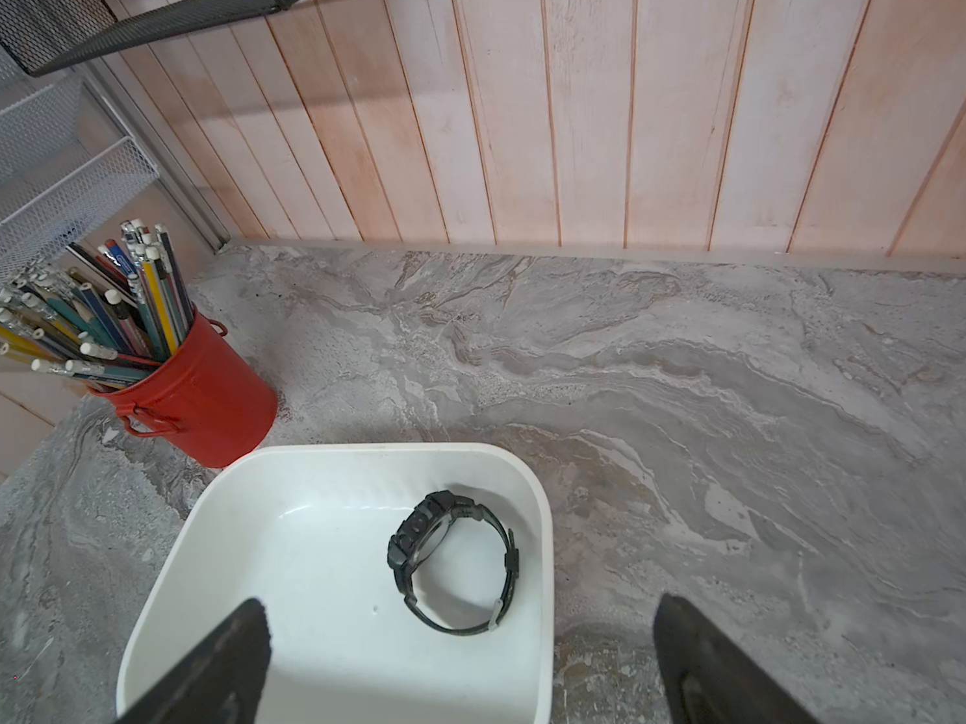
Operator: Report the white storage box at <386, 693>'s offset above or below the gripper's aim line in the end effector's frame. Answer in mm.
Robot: down 191
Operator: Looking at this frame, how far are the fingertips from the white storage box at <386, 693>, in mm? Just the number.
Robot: 219
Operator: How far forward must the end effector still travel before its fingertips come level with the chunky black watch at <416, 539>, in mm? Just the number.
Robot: 137
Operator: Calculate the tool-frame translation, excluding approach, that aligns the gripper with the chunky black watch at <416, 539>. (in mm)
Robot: left 33 / down 118
